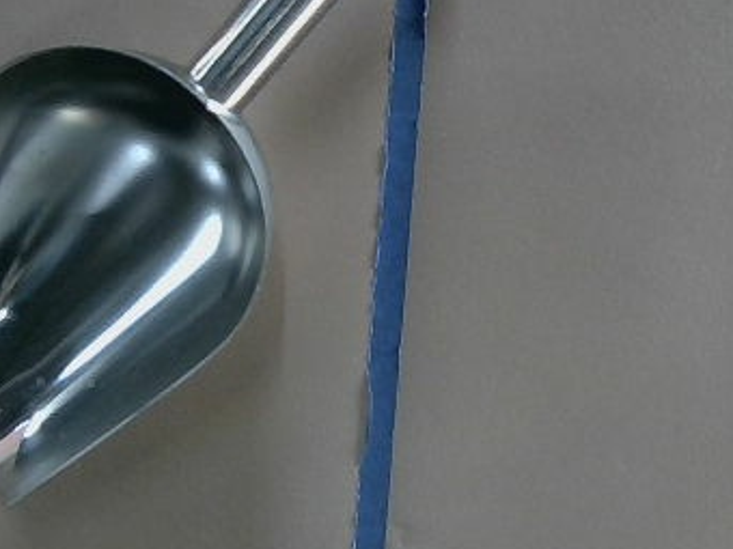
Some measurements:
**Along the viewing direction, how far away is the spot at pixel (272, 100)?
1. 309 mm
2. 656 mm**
1

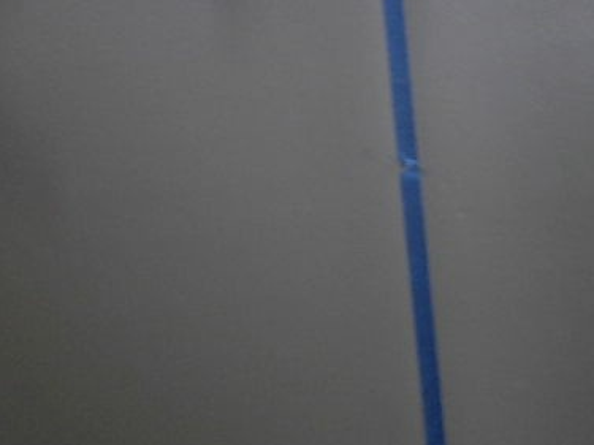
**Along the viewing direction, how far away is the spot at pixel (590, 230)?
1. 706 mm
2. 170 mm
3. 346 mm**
3

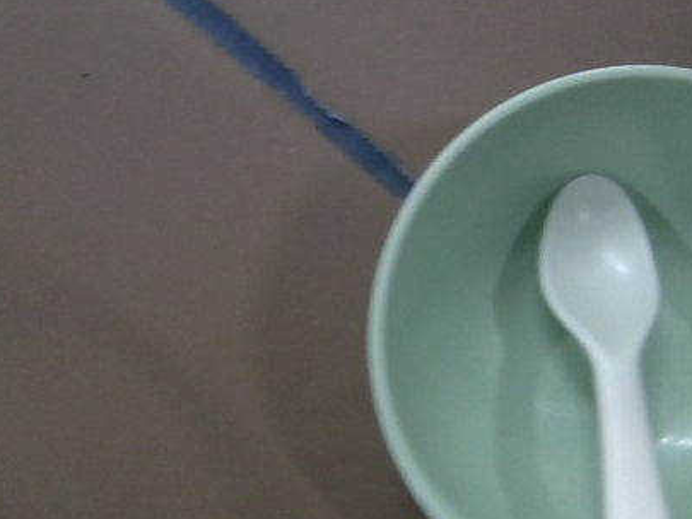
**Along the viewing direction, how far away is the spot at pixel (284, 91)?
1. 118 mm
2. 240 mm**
2

